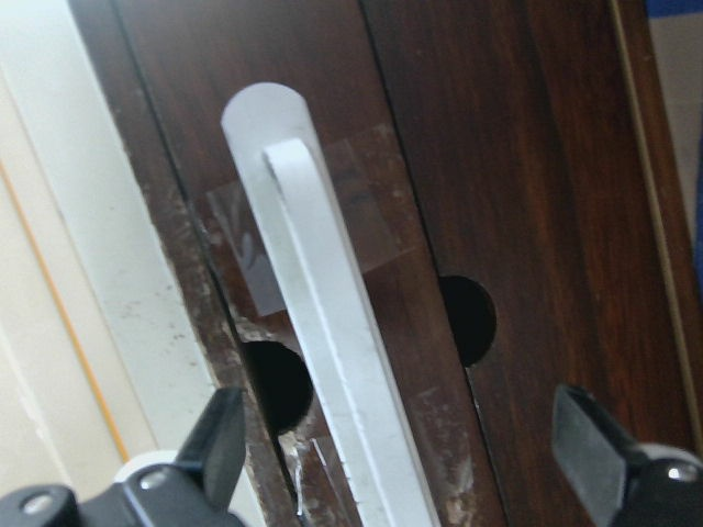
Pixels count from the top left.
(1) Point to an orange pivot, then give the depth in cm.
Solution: not in the image
